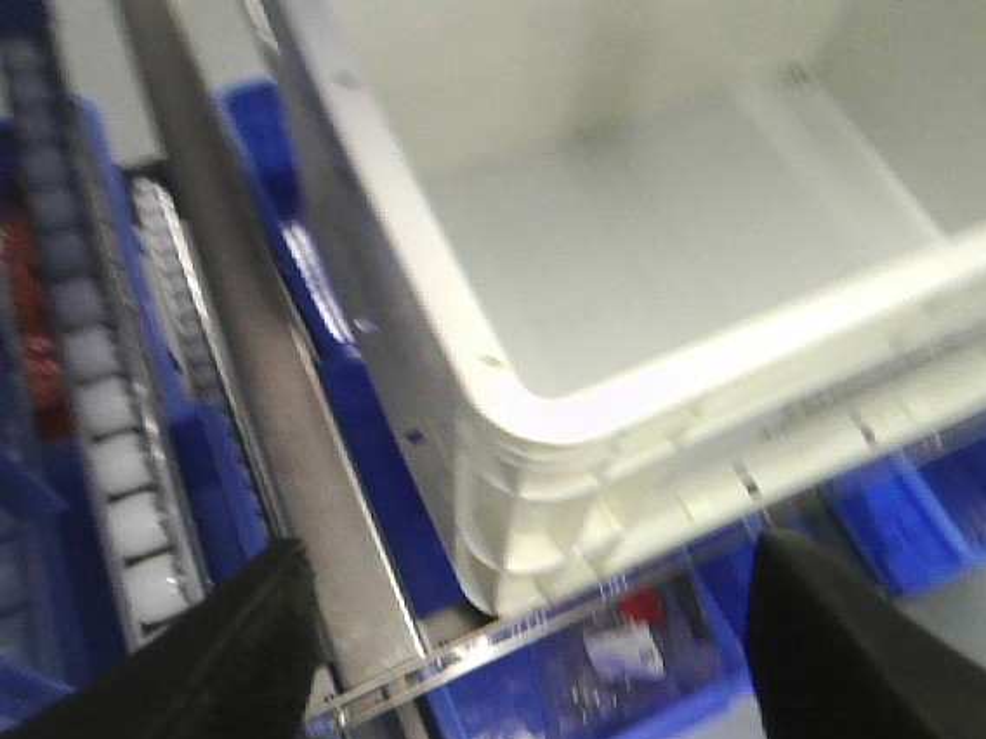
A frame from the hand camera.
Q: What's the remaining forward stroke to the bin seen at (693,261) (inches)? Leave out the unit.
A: 16.1
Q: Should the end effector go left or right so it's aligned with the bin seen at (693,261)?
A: right
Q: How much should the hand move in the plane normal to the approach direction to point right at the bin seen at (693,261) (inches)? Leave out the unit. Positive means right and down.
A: (4.1, 2.1)
